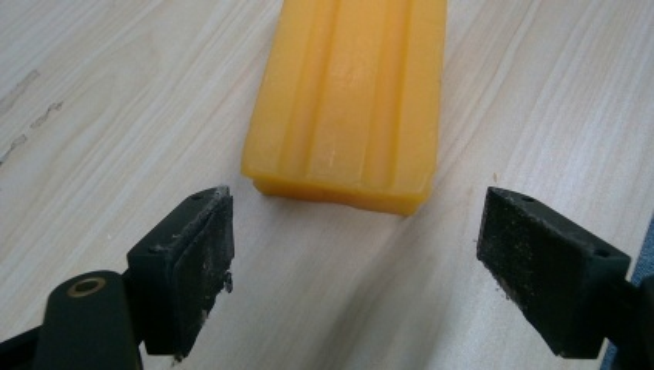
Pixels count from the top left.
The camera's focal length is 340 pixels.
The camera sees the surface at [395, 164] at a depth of 0.122 metres.
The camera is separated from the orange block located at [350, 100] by 0.129 metres.
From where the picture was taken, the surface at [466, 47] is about 0.172 metres away.
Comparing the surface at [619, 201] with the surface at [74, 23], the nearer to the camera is the surface at [619, 201].
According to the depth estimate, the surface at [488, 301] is 0.134 metres from the camera.
